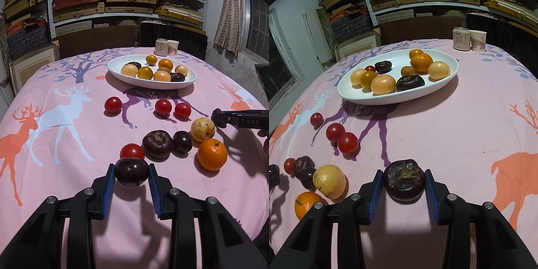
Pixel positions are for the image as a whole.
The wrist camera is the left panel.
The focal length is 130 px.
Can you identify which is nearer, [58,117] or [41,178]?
[41,178]

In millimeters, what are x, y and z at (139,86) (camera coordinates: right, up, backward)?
(12, 115, -294)

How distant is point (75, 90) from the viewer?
0.282 m

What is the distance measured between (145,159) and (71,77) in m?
0.348

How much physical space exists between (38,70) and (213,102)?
75.9cm

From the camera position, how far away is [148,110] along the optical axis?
0.238 metres

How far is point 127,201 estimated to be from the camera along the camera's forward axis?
0.418ft

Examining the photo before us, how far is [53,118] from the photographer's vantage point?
20.8 centimetres

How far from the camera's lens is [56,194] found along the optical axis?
0.121 metres

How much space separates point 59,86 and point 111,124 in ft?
0.742

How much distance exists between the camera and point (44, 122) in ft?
0.663

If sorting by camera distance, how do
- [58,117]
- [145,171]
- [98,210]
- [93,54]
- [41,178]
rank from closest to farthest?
[98,210]
[145,171]
[41,178]
[58,117]
[93,54]

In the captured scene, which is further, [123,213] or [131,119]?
[131,119]

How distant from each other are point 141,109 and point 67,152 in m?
0.151

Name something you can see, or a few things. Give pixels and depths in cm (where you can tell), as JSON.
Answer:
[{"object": "white oval plate", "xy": [116, 72]}, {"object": "red tomato", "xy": [132, 151], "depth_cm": 14.2}, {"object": "dark purple fruit", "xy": [132, 171], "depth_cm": 10.3}, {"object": "yellow fruit", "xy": [202, 130], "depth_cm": 16.9}]

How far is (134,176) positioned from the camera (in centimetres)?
10.2

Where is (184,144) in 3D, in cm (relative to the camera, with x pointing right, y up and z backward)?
(6.8, -1.4, -16.3)

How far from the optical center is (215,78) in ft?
1.294
